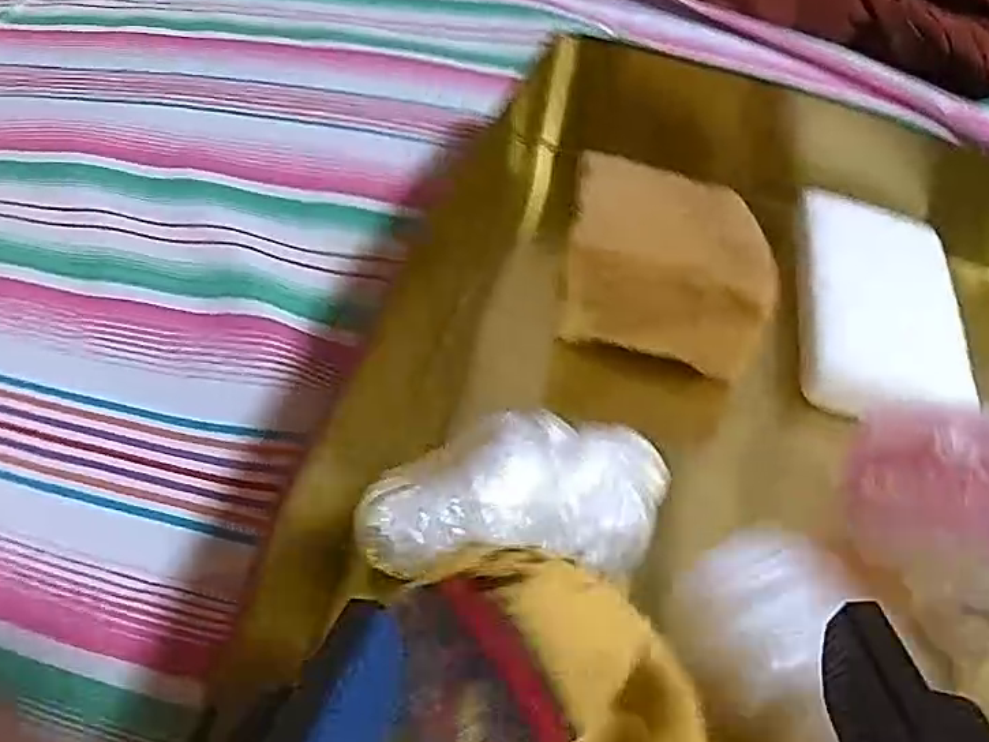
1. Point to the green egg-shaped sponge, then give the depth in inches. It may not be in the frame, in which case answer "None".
None
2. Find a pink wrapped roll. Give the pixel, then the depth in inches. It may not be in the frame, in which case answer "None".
[985, 482], 6.5 inches
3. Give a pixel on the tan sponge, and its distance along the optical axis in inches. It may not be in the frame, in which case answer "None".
[665, 263], 9.0 inches
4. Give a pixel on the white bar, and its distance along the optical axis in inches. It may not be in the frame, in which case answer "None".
[883, 298], 10.4 inches
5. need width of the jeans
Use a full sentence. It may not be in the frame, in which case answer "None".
None
